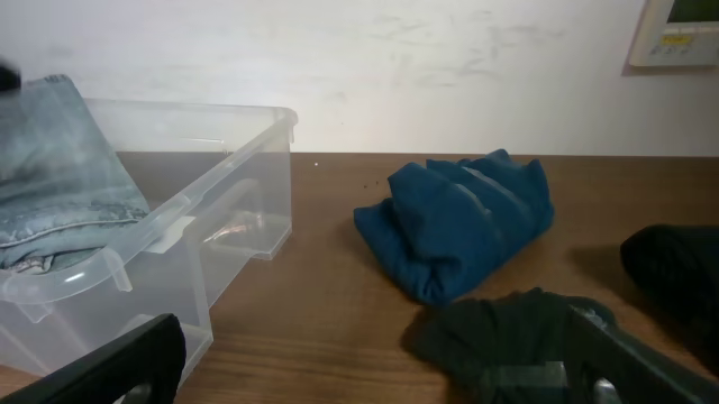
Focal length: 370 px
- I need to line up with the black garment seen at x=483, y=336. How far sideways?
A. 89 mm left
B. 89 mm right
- B.
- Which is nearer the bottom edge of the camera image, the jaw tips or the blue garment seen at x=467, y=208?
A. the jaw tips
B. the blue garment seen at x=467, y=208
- A.
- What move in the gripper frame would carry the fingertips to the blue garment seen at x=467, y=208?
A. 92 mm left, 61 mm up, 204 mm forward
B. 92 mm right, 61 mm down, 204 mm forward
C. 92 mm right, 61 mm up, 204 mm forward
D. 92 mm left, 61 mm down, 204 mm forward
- B.
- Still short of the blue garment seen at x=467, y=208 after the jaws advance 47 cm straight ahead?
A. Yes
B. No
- B.
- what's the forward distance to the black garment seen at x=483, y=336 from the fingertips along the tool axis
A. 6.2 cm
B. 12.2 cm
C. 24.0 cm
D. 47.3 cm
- B.
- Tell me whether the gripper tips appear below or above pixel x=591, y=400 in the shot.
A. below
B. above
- B.
